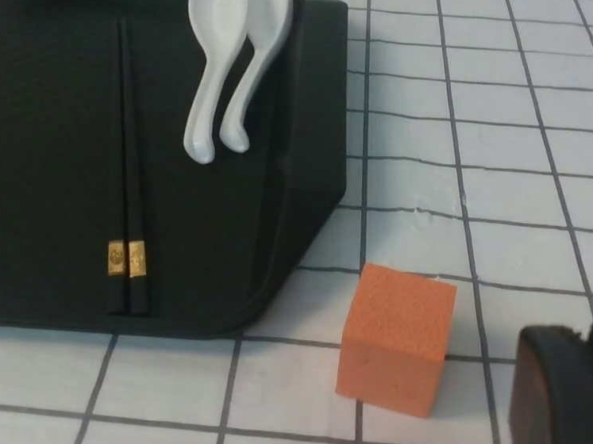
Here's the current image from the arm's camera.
**Question:** width of the orange cube at 398,337? I need it in mm. Just the number.
**Answer:** 33

**Question:** Please, the length of the orange cube at 398,337? I need it in mm. Just the number.
**Answer:** 48

**Question:** How far does the orange cube at 398,337 lie from the point of view of this shot? I need it in mm. Just the number.
**Answer:** 237

